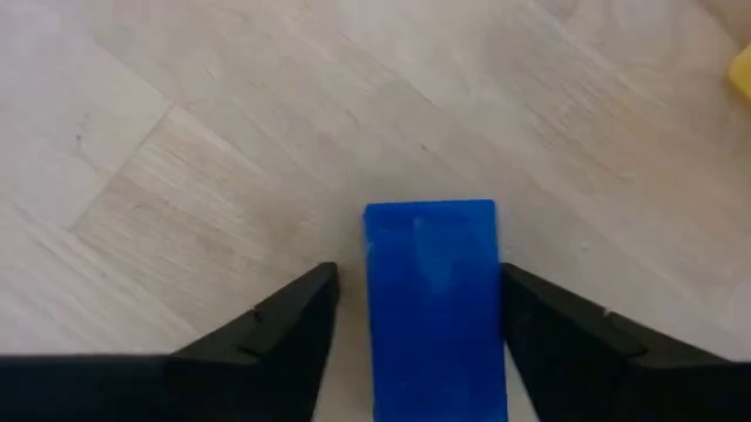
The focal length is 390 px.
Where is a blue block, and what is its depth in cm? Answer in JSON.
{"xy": [434, 277], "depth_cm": 9.7}
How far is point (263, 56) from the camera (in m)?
0.113
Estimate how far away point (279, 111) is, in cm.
11.3
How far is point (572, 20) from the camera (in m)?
0.119
